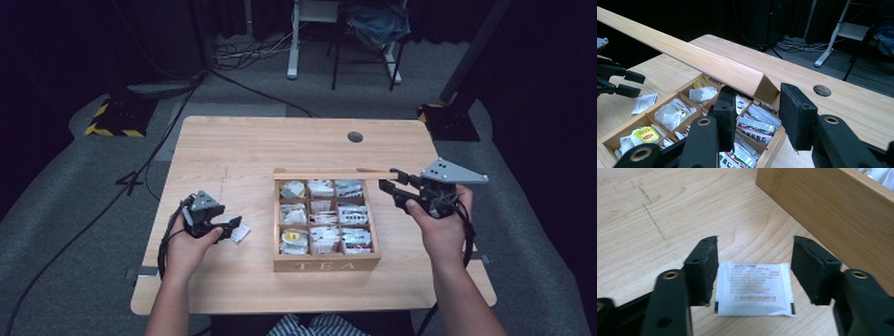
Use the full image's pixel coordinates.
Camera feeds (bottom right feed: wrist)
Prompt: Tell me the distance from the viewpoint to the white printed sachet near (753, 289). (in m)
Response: 0.133 metres.

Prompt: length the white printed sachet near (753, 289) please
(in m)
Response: 0.068 metres.

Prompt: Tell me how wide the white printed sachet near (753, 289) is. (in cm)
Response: 4.5 centimetres.

